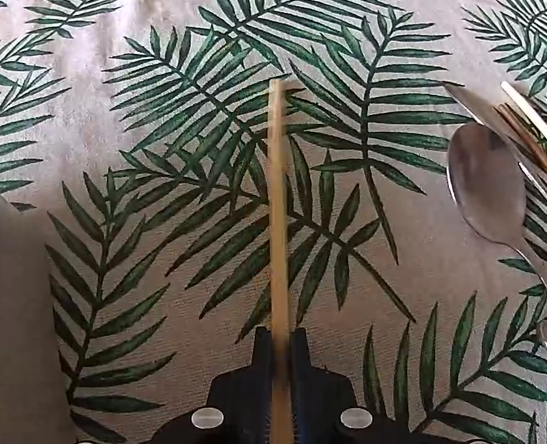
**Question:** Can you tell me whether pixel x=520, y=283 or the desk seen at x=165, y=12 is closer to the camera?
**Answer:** pixel x=520, y=283

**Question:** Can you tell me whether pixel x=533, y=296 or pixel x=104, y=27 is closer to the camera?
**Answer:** pixel x=533, y=296

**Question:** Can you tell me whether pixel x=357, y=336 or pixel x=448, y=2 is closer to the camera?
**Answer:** pixel x=357, y=336

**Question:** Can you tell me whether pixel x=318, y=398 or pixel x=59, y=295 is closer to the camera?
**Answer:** pixel x=318, y=398

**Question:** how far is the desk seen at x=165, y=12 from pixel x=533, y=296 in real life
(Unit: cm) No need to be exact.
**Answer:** 23 centimetres

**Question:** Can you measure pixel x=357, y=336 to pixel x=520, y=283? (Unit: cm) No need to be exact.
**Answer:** 7 centimetres

